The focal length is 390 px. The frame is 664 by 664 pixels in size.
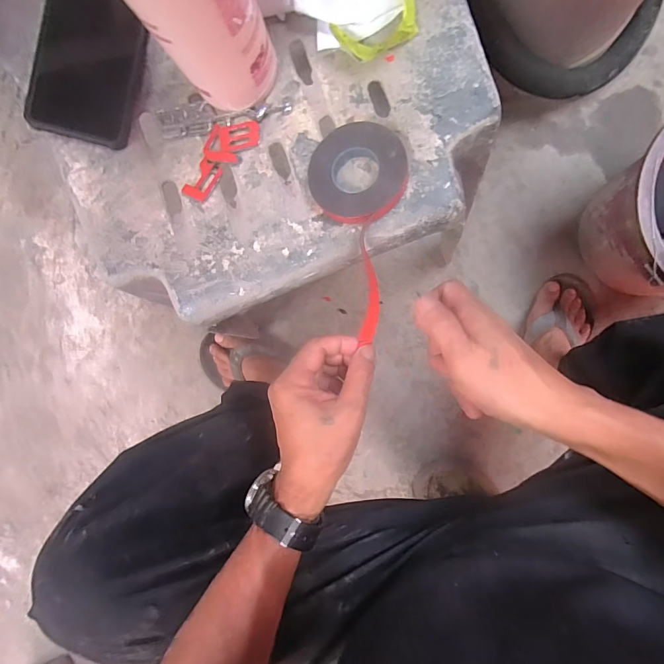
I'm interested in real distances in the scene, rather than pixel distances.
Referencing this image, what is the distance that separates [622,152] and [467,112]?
532mm

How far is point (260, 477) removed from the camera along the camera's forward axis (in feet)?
1.08

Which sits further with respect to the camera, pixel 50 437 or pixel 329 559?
pixel 50 437

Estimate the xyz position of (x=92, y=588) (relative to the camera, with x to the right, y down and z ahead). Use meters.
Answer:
(-0.178, 0.190, 0.287)

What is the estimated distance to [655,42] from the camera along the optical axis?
64.1cm

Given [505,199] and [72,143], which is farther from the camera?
[505,199]

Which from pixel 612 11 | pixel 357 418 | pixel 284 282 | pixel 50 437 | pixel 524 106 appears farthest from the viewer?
pixel 50 437

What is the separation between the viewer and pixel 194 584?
0.32 m

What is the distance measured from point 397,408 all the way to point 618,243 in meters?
0.43

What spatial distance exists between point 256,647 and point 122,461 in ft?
0.71

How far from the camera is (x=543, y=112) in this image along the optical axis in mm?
669

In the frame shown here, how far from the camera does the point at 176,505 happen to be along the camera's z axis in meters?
0.34

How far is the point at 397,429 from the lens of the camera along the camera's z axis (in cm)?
72.7

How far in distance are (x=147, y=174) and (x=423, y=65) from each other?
0.845ft

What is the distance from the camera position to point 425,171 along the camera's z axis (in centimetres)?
31.7

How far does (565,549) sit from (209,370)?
0.60m

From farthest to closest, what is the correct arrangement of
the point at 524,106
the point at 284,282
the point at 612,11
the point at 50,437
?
the point at 50,437
the point at 524,106
the point at 612,11
the point at 284,282

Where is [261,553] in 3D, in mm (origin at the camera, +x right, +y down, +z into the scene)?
(-53, 165, 289)

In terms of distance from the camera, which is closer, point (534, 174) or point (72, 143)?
point (72, 143)

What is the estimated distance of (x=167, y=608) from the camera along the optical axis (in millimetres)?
304

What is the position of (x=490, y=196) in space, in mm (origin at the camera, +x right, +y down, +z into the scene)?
(278, -237, 679)

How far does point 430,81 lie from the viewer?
0.32m

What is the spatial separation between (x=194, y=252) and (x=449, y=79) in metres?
0.26
